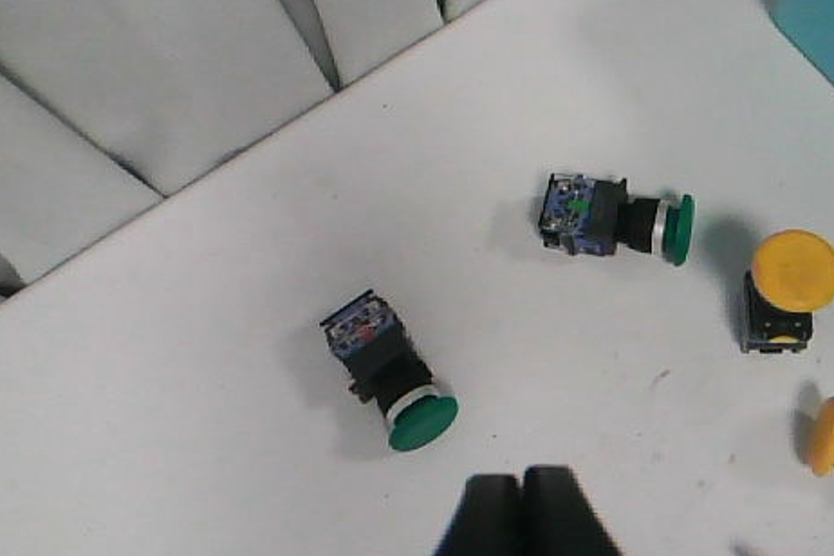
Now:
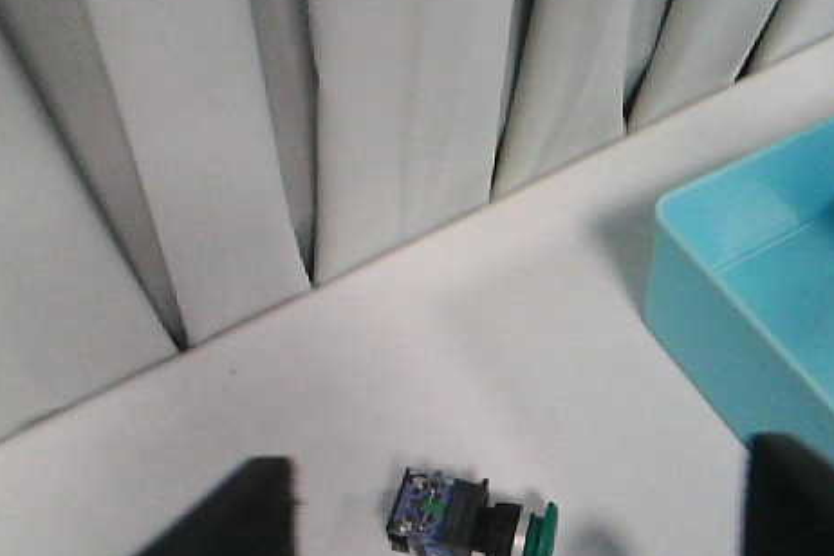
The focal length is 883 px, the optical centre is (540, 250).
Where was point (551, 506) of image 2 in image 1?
[687, 197]
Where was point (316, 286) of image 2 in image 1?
[448, 21]
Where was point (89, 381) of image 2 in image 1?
[263, 120]
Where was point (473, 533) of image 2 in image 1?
[616, 225]
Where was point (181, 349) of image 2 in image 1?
[336, 90]
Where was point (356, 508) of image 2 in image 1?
[509, 213]
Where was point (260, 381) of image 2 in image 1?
[410, 111]
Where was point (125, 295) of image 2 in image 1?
[280, 31]
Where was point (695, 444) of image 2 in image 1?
[828, 135]
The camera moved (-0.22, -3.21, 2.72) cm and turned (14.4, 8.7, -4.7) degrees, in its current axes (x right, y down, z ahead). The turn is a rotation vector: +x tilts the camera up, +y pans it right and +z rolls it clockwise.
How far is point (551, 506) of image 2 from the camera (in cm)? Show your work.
Same point in image 1: (687, 197)
Lens distortion: small
Without the rotation = (687, 197) rotated by (-14.4, -8.7, 4.7) degrees = (547, 427)
Shift in y = 427 − 506 = -79 px
Pixels from centre = 427 − 250 = 177 px
Depth = (focal length × move down − pixels from centre × move ahead) / shift = (883 × (-3.21) − 177 × 2.72) / (-79) = (-2834.43 − 481.44) / (-79) = -3315.87 / (-79) = 42.0 cm
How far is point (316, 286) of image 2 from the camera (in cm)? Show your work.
Same point in image 1: (448, 21)
Lens distortion: small
Without the rotation = (448, 21) rotated by (-14.4, -8.7, 4.7) degrees = (324, 233)
Shift in y = 233 − 286 = -53 px
Pixels from centre = 233 − 250 = -17 px
Depth = (focal length × move down − pixels from centre × move ahead) / shift = (883 × (-3.21) − (-17) × 2.72) / (-53) = (-2834.43 − (-46.24)) / (-53) = -2788.19 / (-53) = 52.6 cm
